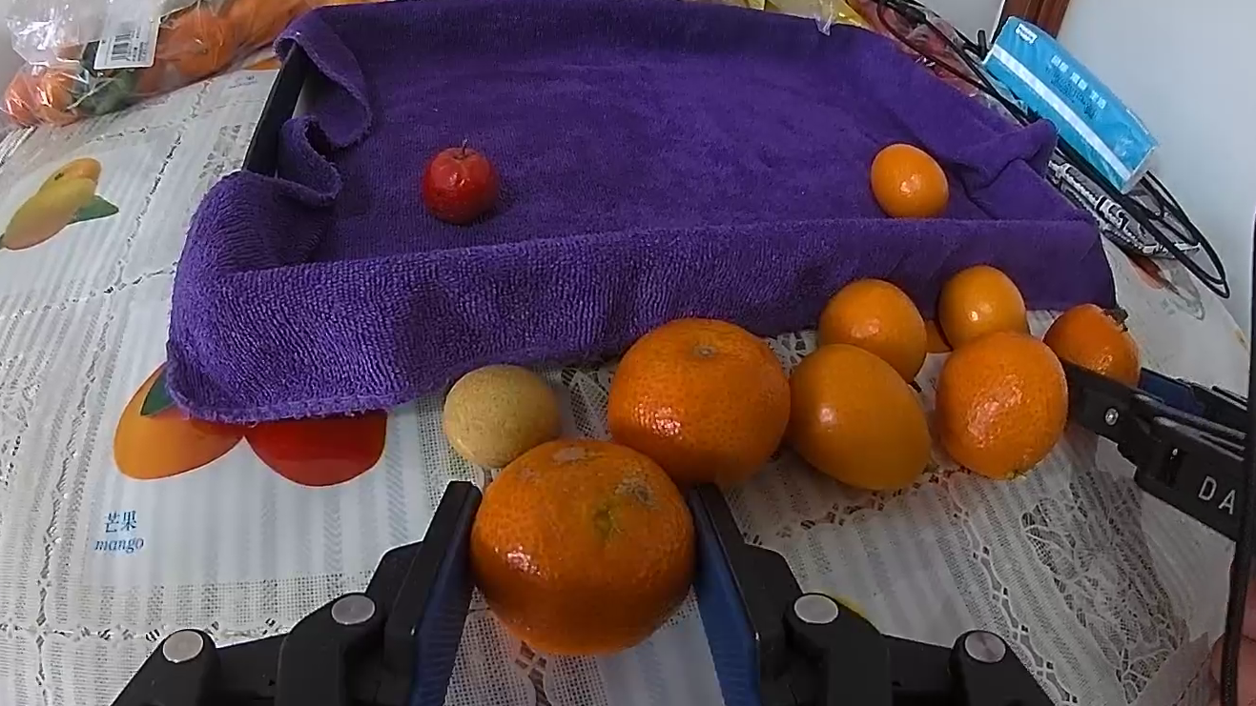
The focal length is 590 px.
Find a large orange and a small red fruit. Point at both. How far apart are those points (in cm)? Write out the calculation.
Large orange: at (584, 528), depth ≈ 9.1 cm
Small red fruit: at (457, 179), depth ≈ 17.0 cm
Gap across the image ≈ 8.9 cm
Depth gap = 17.0 - 9.1 = 7.9 cm
Total distance = √(gap across the image² + depth gap²) = √(8.9² + 7.9²) = 11.9 cm
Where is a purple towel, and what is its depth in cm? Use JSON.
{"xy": [679, 153], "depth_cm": 22.3}
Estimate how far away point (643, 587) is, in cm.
9.0
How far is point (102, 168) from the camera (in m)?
0.198
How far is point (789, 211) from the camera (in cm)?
20.6
